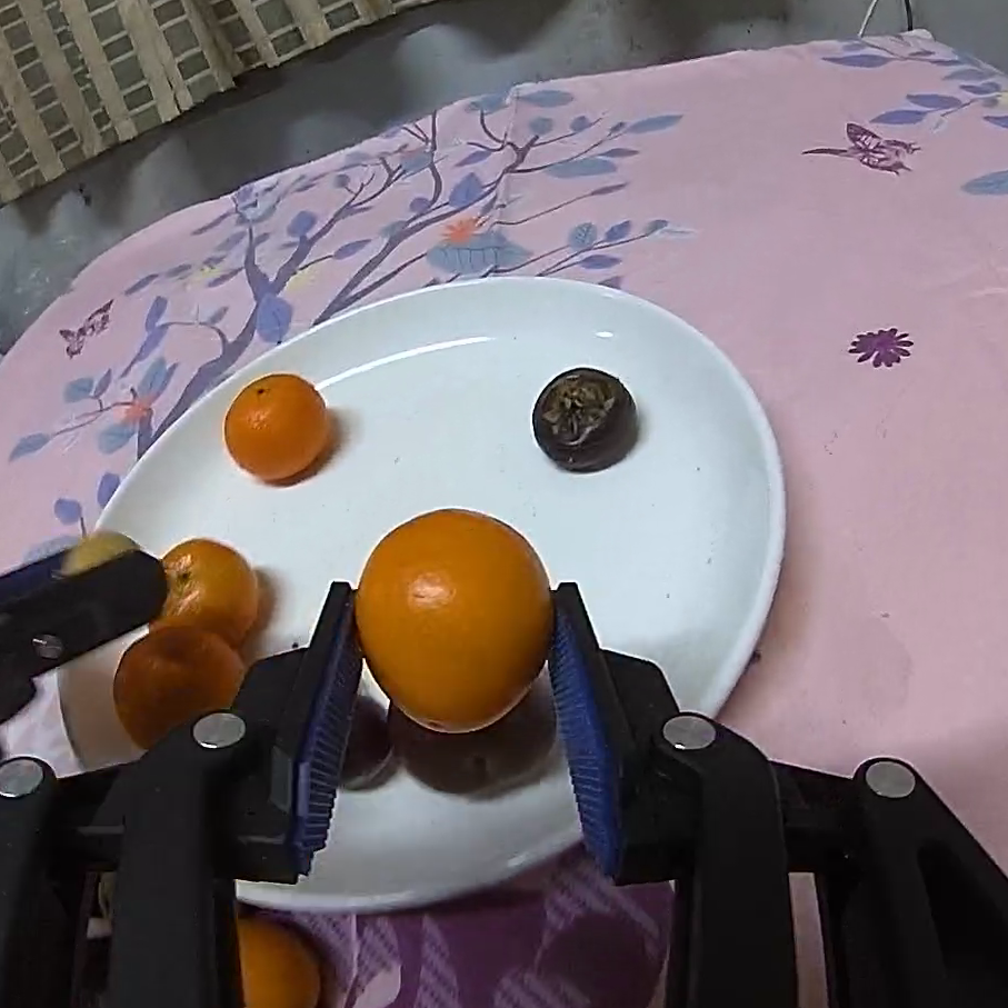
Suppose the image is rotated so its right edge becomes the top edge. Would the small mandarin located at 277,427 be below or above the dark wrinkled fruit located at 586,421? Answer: Below
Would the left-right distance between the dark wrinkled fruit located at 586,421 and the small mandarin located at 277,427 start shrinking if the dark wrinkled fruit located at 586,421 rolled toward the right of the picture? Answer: No
